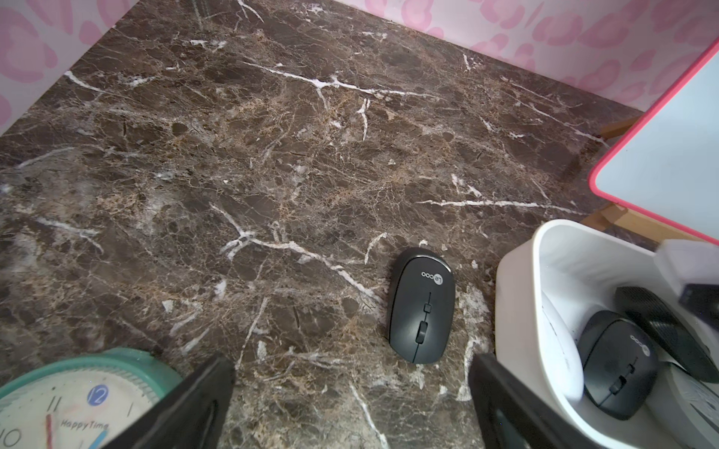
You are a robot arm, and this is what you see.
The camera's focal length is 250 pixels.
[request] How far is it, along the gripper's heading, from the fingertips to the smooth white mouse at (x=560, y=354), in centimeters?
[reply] 8.3 cm
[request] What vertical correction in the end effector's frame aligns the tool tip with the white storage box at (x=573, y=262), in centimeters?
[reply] down by 7.2 cm
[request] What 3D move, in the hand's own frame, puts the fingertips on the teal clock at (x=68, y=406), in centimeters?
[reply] left by 16.4 cm, down by 6.6 cm, forward by 2.3 cm
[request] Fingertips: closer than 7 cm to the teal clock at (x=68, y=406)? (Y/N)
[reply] N
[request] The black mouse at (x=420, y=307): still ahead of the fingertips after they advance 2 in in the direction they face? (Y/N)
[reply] Y
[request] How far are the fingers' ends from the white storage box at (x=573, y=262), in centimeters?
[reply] 30.3 cm
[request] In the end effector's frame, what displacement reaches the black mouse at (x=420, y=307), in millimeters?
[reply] right by 59 mm, down by 69 mm, forward by 99 mm
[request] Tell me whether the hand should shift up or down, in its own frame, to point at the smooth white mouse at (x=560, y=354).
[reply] down
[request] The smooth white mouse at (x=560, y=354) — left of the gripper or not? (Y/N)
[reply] N
